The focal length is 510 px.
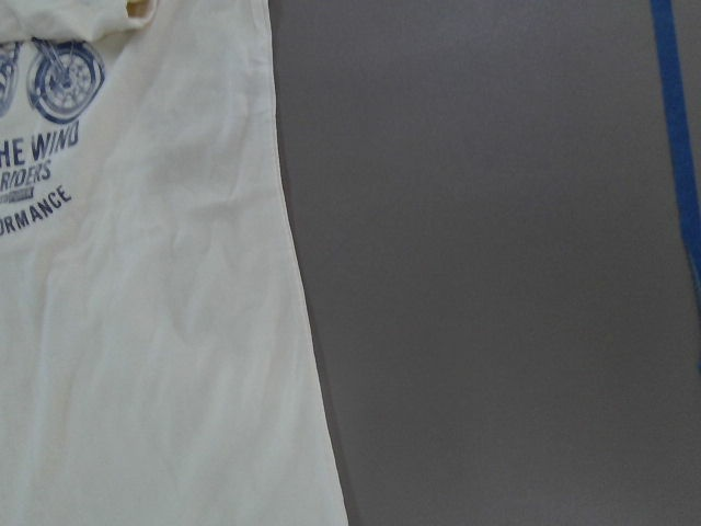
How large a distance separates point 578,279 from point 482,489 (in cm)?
11.6

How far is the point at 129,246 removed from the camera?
28.8 centimetres

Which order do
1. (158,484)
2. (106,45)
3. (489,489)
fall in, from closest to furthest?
(489,489) < (158,484) < (106,45)

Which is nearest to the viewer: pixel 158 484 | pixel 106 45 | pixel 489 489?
pixel 489 489

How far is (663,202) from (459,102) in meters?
0.113

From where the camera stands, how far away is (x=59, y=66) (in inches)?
11.95

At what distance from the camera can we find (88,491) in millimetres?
285

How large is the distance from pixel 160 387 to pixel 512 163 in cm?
22.5

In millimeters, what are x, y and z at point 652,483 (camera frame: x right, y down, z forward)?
(145, 108, 244)

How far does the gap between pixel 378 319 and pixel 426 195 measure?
70mm

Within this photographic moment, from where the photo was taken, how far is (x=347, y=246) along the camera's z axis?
0.896 feet

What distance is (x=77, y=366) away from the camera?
28.9cm

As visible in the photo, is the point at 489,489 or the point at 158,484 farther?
the point at 158,484

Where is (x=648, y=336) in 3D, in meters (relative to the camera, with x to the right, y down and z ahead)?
(0.146, 0.037, 0.248)

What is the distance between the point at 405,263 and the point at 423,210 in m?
0.029

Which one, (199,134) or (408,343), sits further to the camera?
(199,134)

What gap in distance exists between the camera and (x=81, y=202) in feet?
0.965

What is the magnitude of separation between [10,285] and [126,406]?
0.101 metres

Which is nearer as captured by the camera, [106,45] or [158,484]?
[158,484]

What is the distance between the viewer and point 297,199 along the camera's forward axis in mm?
279

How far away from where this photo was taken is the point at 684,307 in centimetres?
24.6

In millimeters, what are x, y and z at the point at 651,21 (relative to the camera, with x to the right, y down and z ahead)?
(151, -121, 255)

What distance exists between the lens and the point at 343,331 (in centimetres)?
27.1
